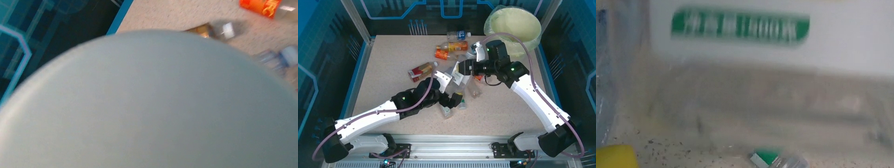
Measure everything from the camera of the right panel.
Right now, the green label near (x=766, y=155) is 194 millimetres from the gripper tips.
